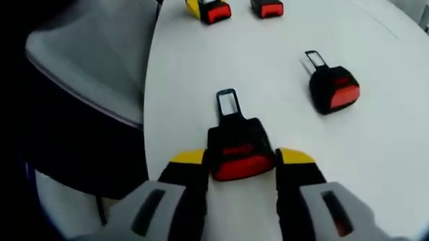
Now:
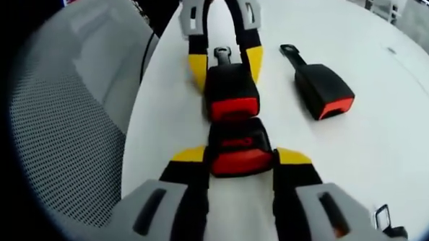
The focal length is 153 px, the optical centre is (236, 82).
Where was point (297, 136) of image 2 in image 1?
[250, 23]
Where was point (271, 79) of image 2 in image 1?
[237, 6]
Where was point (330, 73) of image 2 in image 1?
out of view
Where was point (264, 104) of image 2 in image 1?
[232, 15]
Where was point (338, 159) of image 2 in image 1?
[276, 31]
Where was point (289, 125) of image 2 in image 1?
[245, 21]
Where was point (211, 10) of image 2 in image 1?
out of view
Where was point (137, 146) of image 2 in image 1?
[160, 44]
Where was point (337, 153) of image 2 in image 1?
[276, 29]
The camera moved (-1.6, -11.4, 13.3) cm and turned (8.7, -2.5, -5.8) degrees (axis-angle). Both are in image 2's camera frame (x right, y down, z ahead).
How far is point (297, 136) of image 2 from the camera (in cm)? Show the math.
In image 1: (250, 23)
Lens distortion: too large to triangulate
Estimated depth ≈ 13.5 cm
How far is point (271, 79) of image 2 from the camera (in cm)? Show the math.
In image 1: (237, 6)
Lens distortion: too large to triangulate
Estimated depth ≈ 19.8 cm
